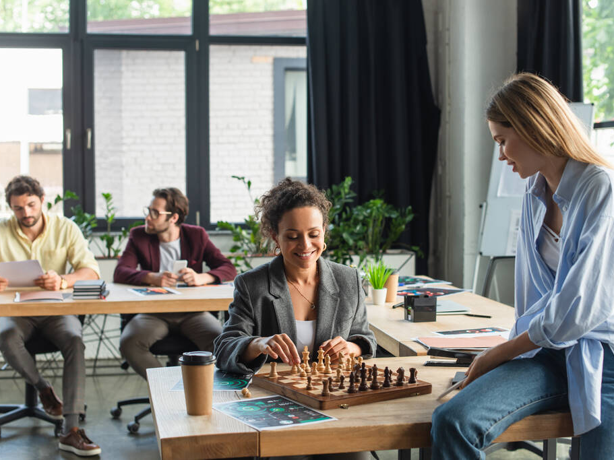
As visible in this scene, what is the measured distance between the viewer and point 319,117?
18.0 feet

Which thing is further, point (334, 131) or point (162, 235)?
point (334, 131)

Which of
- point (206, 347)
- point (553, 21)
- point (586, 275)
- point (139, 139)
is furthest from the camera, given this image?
point (139, 139)

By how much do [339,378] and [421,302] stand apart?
3.30ft

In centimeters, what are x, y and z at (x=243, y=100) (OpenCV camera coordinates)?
(-51, -105, 572)

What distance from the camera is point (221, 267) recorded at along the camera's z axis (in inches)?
159

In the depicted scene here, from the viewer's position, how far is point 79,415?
3.86m

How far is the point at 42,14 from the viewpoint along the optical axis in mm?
5479

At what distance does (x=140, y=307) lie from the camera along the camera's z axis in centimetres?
332

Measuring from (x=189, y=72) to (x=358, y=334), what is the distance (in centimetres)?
398

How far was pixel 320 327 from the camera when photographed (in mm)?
2107

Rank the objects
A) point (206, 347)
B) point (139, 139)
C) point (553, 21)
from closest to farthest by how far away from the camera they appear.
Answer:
point (206, 347) → point (553, 21) → point (139, 139)

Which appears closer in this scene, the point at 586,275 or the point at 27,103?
the point at 586,275

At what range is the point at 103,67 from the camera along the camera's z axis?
5569 millimetres

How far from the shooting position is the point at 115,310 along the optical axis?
3.29m

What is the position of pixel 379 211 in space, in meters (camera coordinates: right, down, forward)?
(0.53, -0.14, 5.23)

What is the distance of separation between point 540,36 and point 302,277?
11.6 feet

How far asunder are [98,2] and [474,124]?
3049 millimetres

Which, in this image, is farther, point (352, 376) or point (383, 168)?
point (383, 168)

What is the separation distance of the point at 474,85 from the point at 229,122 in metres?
1.94

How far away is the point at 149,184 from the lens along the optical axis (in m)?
5.65

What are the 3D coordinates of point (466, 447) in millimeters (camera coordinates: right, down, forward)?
(317, 433, 1408)

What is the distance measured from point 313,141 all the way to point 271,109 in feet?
1.68
